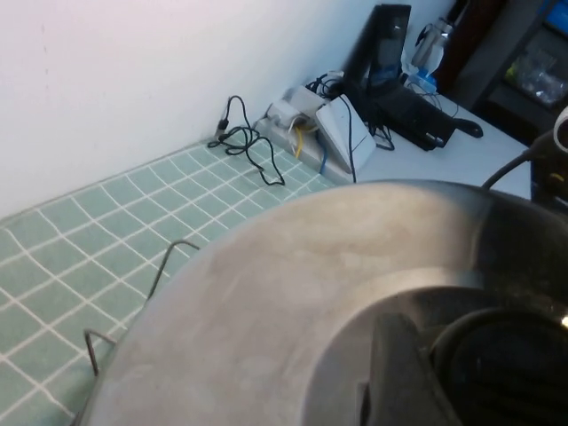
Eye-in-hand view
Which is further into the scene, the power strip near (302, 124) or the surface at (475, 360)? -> the power strip near (302, 124)
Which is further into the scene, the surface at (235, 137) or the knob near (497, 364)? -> the surface at (235, 137)
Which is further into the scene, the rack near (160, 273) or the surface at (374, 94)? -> the surface at (374, 94)
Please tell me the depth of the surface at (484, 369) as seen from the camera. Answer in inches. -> 4.4 inches
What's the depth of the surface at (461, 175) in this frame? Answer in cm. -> 152.3 centimeters
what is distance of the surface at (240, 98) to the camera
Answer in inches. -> 37.6 inches
